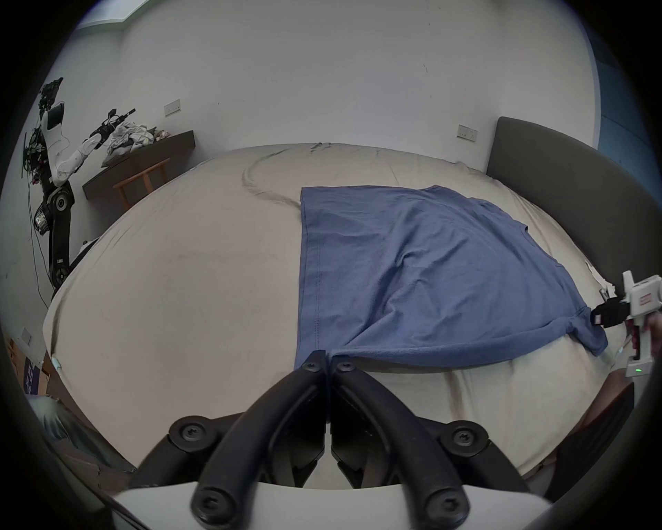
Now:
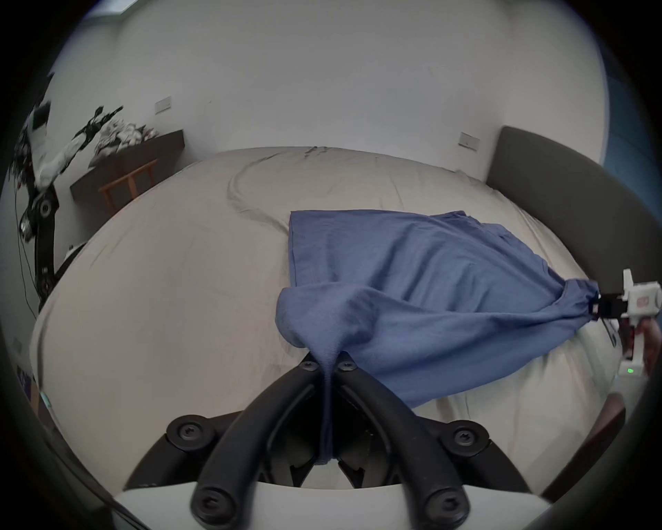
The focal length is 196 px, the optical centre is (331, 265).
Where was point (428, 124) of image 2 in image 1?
[427, 118]
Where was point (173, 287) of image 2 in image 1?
[199, 249]
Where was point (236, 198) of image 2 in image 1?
[250, 184]
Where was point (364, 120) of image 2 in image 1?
[366, 116]
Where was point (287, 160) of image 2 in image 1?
[295, 154]
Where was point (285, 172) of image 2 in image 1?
[293, 163]
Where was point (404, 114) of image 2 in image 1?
[403, 109]
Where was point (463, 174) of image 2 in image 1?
[463, 165]
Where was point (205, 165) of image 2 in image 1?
[217, 161]
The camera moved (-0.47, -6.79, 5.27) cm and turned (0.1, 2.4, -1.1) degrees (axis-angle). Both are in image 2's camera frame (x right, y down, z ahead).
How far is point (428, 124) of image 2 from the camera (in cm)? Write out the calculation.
Same point in image 1: (427, 118)
Lens distortion: too large to triangulate
Depth: about 92.8 cm
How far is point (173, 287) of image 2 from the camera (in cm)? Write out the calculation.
Same point in image 1: (199, 249)
Lens distortion: too large to triangulate
Depth: about 23.8 cm
